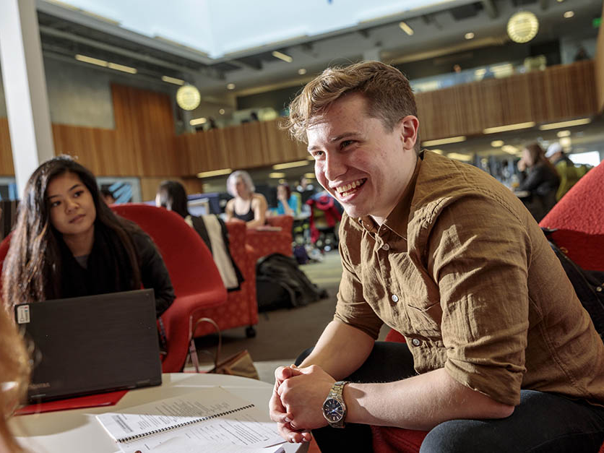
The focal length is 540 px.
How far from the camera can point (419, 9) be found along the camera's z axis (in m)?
11.2

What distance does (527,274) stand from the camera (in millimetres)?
1071

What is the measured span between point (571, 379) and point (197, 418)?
0.82 meters

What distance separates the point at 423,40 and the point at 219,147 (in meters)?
5.97

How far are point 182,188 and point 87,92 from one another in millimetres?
10448

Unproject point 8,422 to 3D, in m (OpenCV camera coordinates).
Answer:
(-0.23, 0.16, 0.43)

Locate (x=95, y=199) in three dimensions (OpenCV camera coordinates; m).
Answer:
(-0.86, -0.11, 2.22)

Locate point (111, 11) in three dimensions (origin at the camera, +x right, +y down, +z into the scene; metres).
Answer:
(-3.67, -4.15, 10.35)

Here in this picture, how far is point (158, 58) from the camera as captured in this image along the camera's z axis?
13360 mm

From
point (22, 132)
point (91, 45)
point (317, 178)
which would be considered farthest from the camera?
point (91, 45)

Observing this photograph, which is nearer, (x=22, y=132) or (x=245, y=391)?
(x=245, y=391)

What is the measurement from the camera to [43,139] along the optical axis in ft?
12.1

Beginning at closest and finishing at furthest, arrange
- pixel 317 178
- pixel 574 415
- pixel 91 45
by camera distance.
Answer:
pixel 574 415, pixel 317 178, pixel 91 45

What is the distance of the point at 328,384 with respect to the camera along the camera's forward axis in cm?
116

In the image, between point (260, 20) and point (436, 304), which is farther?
point (260, 20)

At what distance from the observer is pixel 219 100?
56.3 ft

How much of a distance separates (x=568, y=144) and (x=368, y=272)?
13941mm

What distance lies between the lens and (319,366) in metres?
1.34

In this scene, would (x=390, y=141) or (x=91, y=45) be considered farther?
(x=91, y=45)

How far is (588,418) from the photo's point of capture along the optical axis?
108cm

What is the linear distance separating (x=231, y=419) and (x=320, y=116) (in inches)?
28.0

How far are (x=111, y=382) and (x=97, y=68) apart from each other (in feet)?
44.7

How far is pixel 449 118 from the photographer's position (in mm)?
12375
